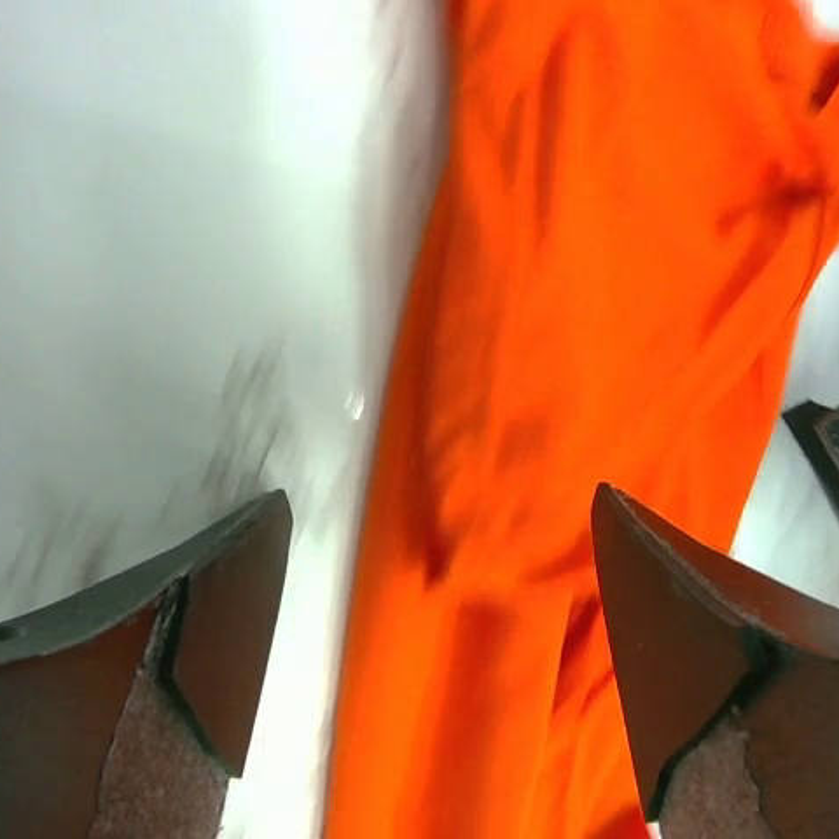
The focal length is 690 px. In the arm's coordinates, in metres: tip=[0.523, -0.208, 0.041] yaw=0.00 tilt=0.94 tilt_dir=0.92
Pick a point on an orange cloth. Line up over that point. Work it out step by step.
Orange cloth: at (663, 165)
Spot straight below the gripper: (378, 486)
Error right in the image ≈ 0.105 m
Error up in the image ≈ 0.085 m
Image right, in the arm's axes = (cos(yaw), sin(yaw)) = (cos(0.00), sin(0.00)) = (1.000, 0.000)
Image up, in the arm's axes = (-sin(yaw), cos(yaw)) = (0.000, 1.000)
Move = error right × image right + error up × image up = 0.105 × (1.000, 0.000) + 0.085 × (0.000, 1.000) = (0.105, 0.085) m
New position = tip + move = (0.523, -0.208) + (0.105, 0.085) = (0.628, -0.123) m
Length of the move = √(0.105² + 0.085²) = 0.135 m
Lined up before moving (within 0.02 m)? 0.135 ≥ 0.02, so no
